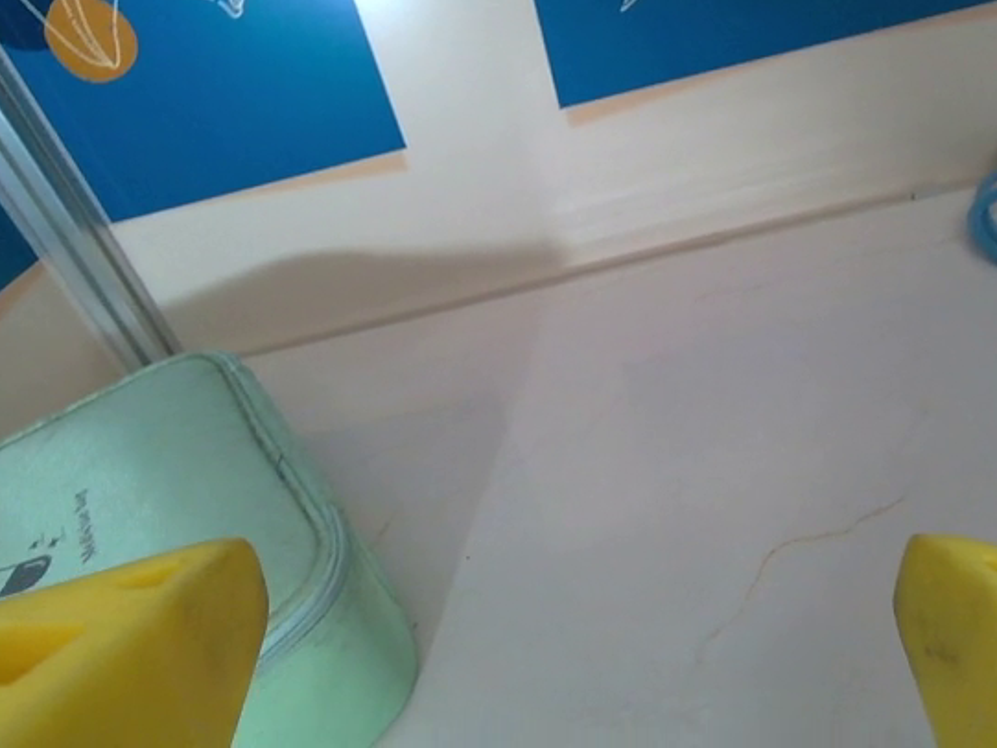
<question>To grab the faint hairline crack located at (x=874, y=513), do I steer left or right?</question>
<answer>Right.</answer>
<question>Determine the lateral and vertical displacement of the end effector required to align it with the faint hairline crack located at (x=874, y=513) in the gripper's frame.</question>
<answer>Right 142 millimetres, down 164 millimetres.</answer>
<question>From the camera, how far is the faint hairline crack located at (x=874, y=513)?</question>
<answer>341 millimetres.</answer>
